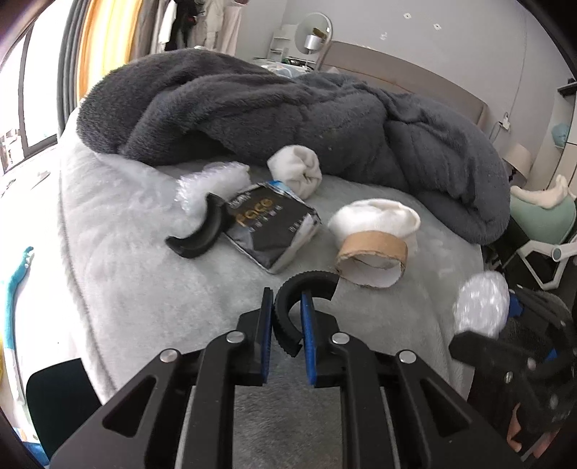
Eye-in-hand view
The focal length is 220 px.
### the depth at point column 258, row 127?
Roughly 23.0 centimeters

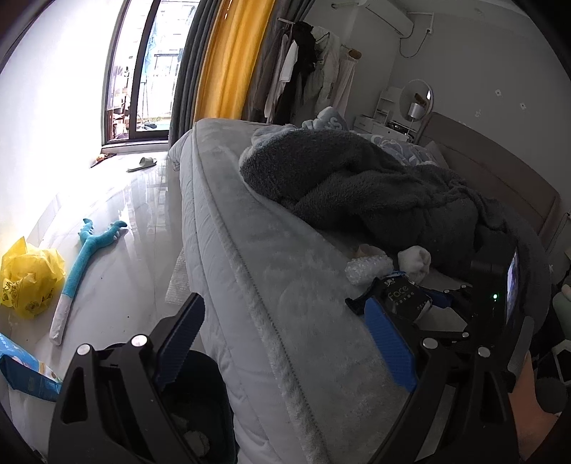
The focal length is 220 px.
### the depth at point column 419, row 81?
Roughly 166.2 centimeters

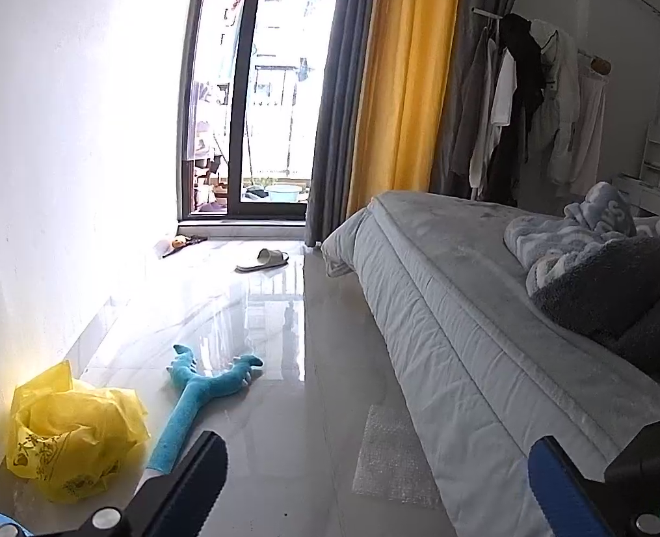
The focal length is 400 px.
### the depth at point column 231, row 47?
Roughly 200.0 centimeters

